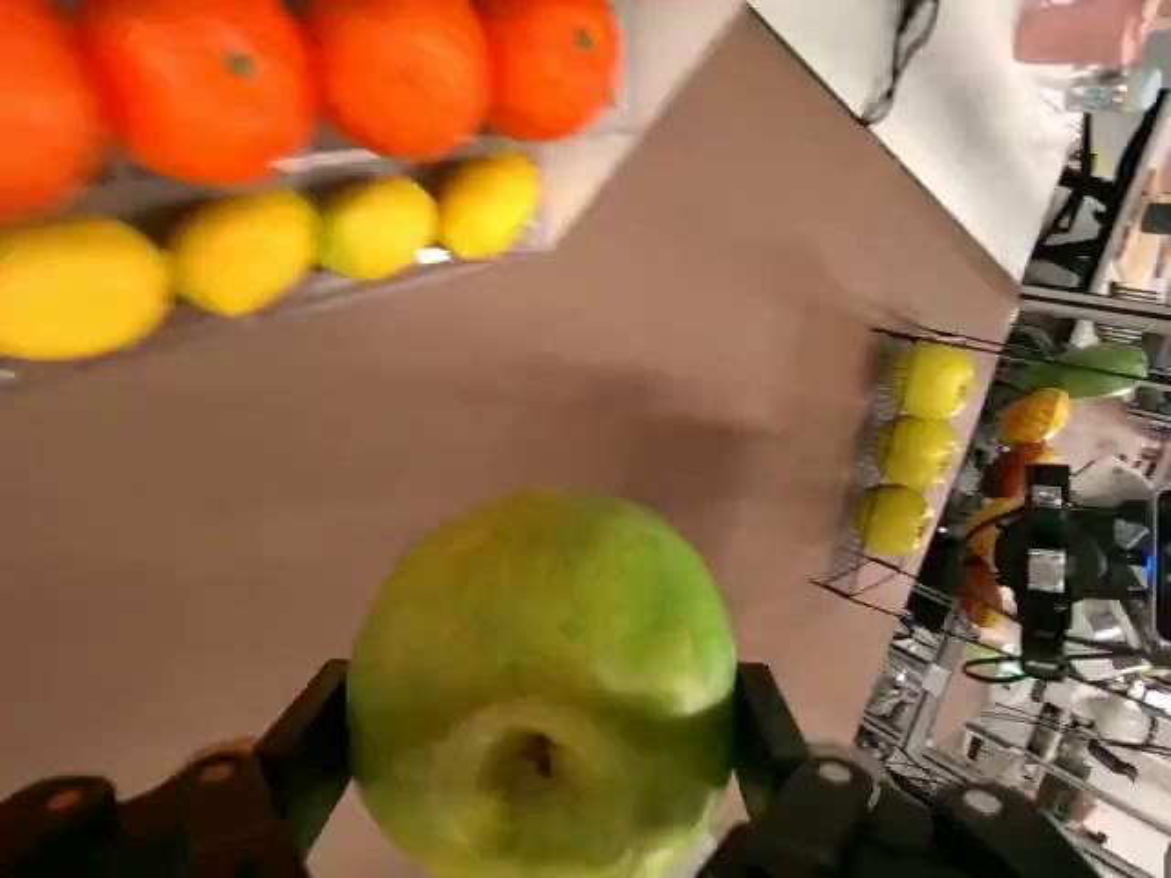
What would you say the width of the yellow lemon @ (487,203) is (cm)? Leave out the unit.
5.8
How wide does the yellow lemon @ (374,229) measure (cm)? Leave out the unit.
6.3
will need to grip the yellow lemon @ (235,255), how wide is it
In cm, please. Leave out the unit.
7.0
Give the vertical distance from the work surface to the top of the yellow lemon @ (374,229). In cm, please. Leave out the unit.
5.5
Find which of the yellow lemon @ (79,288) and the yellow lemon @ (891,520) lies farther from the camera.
yellow lemon @ (891,520)
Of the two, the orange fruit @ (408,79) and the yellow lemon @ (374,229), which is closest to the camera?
orange fruit
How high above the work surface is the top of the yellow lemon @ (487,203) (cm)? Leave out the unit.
7.1
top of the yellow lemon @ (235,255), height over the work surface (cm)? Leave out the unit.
4.8
